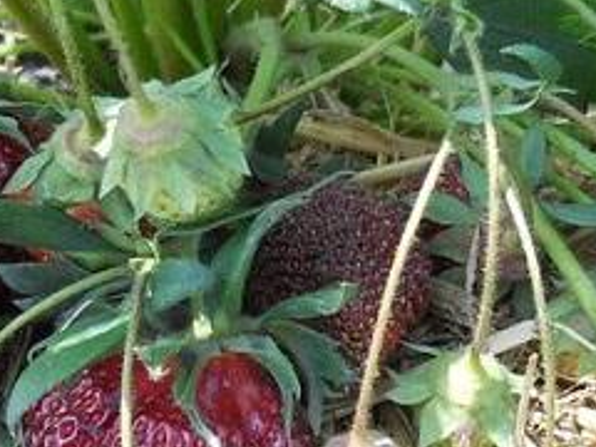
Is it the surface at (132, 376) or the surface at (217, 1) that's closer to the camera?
The surface at (132, 376).
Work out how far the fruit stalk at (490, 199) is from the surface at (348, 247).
53 mm.
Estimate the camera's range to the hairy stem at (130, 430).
437 mm.
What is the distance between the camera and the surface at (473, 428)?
454 mm.
